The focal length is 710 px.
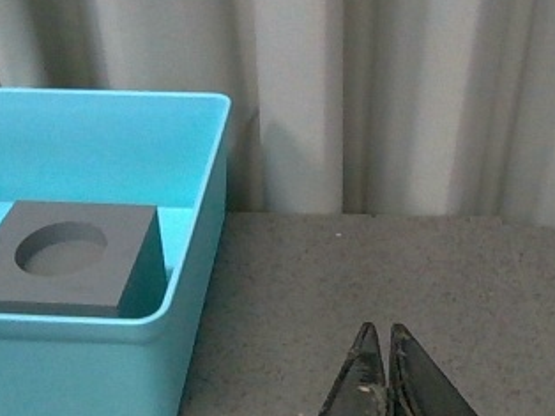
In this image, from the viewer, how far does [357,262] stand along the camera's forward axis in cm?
52.0

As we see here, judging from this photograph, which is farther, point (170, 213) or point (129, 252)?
point (170, 213)

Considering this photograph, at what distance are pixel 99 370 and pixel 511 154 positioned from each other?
379mm

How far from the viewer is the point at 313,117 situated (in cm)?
52.8

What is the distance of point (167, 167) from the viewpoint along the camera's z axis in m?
0.553

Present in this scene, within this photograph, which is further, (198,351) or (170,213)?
(170,213)

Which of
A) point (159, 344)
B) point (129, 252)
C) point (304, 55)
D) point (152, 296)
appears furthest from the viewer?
point (304, 55)

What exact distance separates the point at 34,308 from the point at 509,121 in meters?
0.384

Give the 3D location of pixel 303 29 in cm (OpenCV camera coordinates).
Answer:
(1.8, -12.5, 48.8)

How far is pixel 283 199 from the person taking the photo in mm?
579

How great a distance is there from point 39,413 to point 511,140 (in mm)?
403

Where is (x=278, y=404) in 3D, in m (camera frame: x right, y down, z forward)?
(0.001, 0.114, 0.413)

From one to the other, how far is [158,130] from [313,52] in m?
0.133

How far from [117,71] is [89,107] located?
0.111 ft

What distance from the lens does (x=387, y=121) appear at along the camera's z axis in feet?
1.861

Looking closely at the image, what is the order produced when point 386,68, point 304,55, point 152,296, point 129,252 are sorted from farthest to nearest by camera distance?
point 386,68, point 304,55, point 152,296, point 129,252

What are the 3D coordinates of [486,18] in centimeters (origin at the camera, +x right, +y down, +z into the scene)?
(14.7, -13.3, 48.3)

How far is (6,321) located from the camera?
1.088ft

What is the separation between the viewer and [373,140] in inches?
22.72

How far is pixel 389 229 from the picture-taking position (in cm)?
55.3

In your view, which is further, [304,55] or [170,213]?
[170,213]

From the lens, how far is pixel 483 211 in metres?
0.596

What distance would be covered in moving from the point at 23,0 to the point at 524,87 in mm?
381
